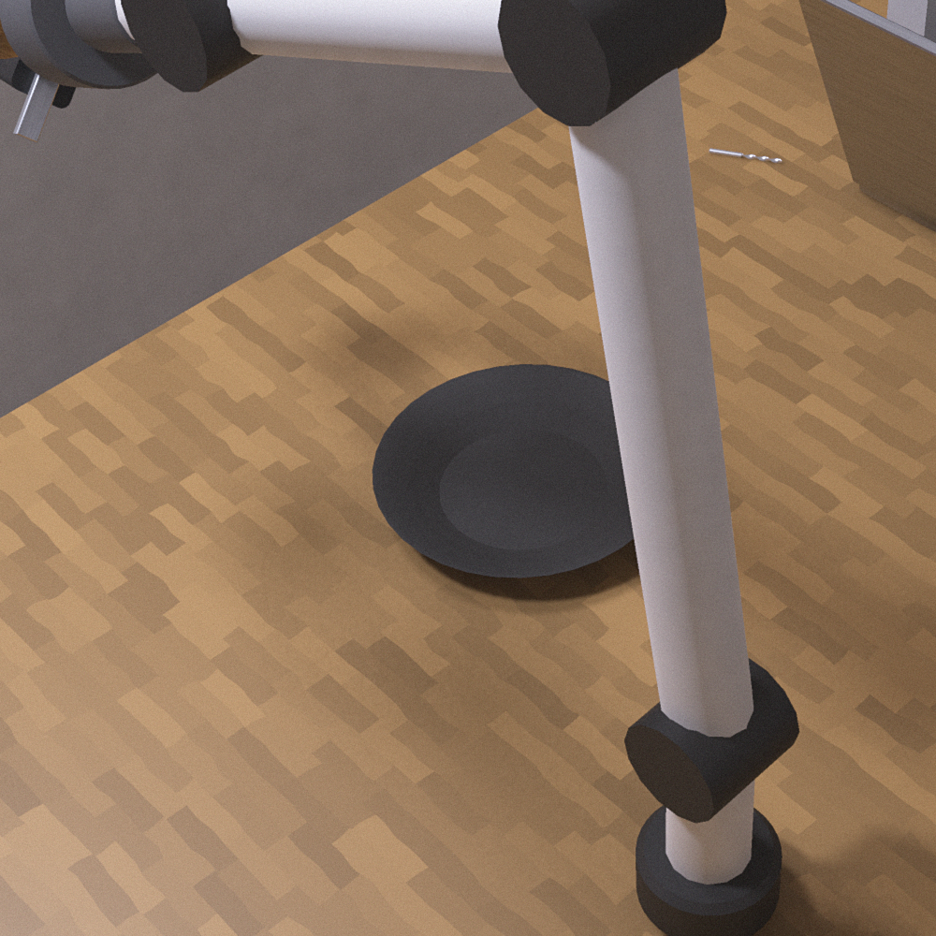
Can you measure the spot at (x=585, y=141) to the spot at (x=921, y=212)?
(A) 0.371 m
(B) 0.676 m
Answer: (B) 0.676 m
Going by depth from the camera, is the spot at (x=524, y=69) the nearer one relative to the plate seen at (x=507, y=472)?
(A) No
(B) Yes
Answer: (B) Yes
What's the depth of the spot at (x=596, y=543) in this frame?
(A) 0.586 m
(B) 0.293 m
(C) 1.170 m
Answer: (C) 1.170 m
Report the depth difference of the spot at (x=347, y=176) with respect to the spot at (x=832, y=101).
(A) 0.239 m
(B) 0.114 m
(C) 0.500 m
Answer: (C) 0.500 m
